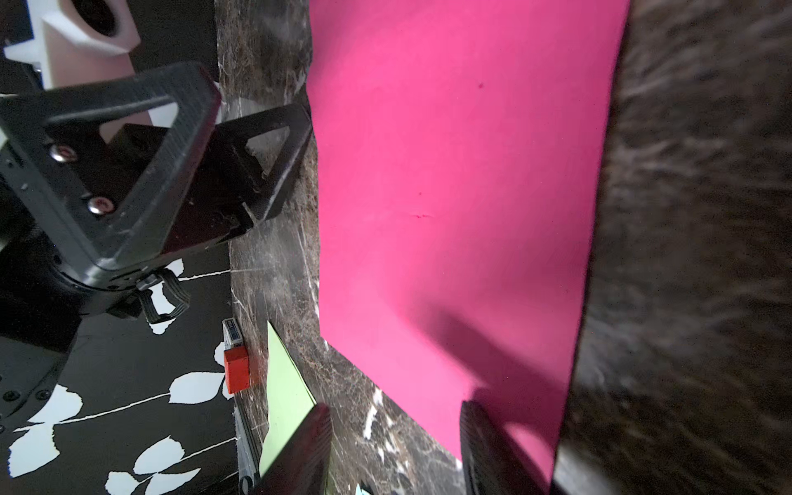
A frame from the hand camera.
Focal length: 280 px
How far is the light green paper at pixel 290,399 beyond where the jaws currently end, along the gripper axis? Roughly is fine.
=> 11 centimeters
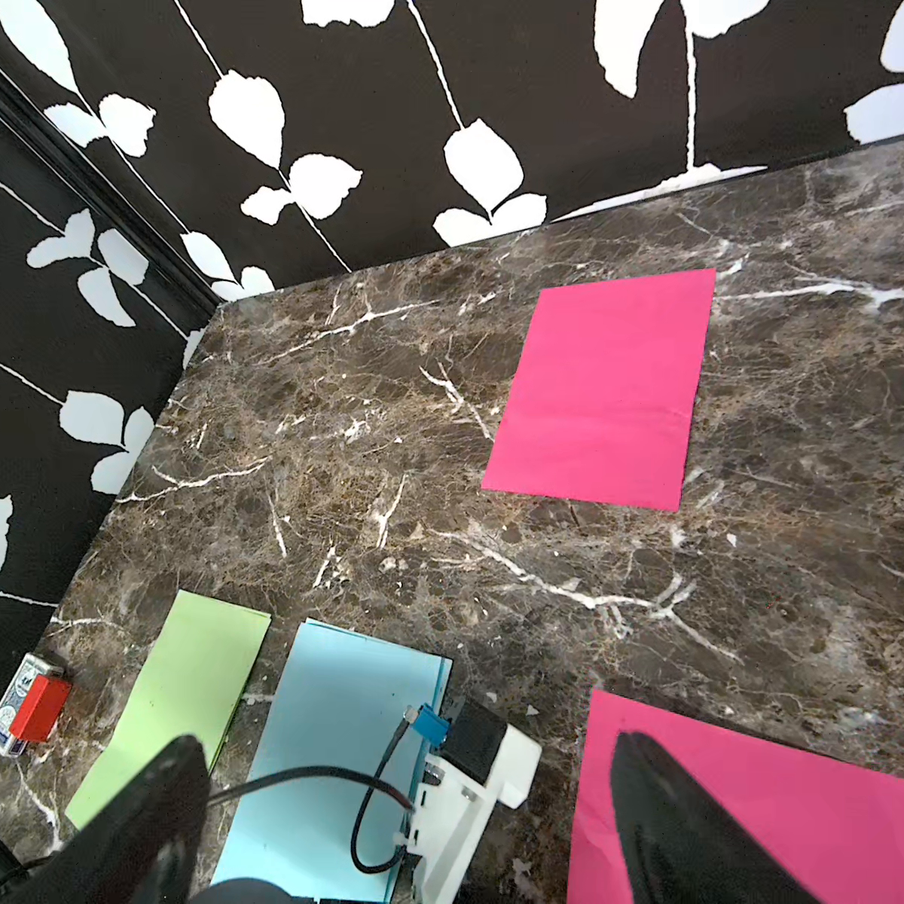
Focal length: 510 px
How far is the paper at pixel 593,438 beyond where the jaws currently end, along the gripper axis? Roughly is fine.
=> 31 centimeters
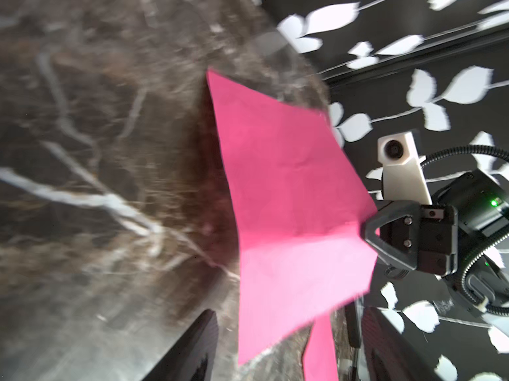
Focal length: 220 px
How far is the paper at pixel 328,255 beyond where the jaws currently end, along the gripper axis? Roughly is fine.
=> 7 centimeters
